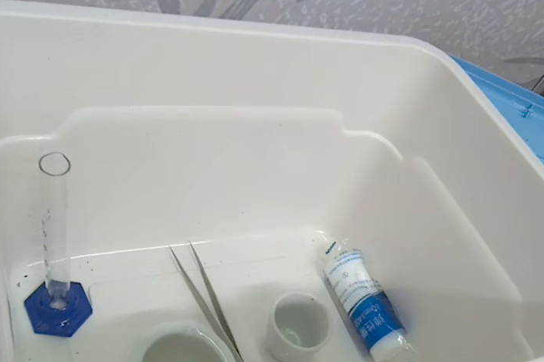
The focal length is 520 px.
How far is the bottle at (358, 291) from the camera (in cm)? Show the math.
True span ≈ 10.0 cm
Edges: (330, 245), (397, 356)
Span in the image = √((397 - 330)² + (356 - 245)²) = 130 px
Distance from the camera = focal length · true span / span in the image = 520 · 10.0 / 130 = 40.0 cm
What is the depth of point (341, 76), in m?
0.359
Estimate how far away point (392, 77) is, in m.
0.371
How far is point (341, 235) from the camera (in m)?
0.451
